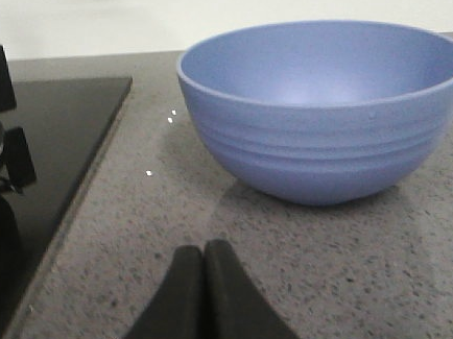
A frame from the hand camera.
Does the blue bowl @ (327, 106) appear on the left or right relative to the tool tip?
Right.
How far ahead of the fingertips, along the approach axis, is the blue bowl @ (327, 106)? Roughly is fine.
About 10 cm.
